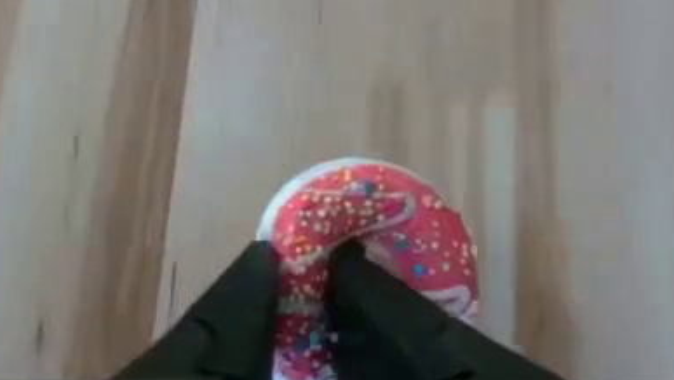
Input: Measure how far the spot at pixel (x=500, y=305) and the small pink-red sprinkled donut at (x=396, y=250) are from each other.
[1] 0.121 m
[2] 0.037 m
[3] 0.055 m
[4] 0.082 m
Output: [3]
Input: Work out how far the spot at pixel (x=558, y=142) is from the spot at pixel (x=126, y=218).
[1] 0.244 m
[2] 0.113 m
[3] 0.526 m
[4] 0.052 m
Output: [2]
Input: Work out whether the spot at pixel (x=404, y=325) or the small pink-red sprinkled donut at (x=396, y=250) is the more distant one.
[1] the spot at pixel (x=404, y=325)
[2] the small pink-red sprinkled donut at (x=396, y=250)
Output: [2]
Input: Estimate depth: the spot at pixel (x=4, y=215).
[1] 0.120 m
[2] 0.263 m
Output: [1]
